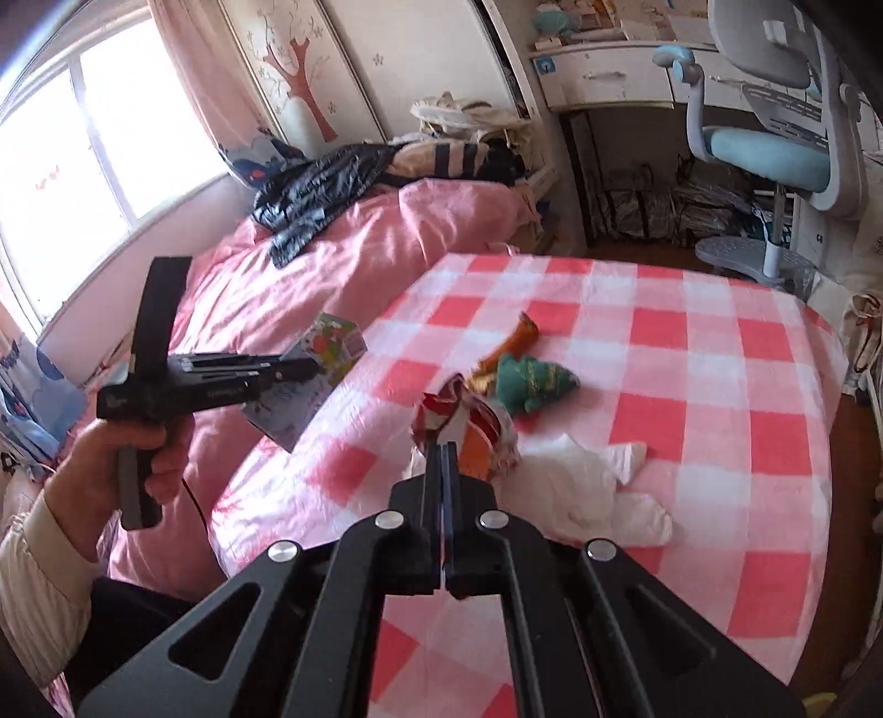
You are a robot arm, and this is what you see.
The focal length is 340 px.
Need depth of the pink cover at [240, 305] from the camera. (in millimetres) Approximately 536 mm.
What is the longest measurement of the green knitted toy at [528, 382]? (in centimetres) Somewhere around 5.9 cm.
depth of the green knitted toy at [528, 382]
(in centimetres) I'd estimate 24.9 cm.
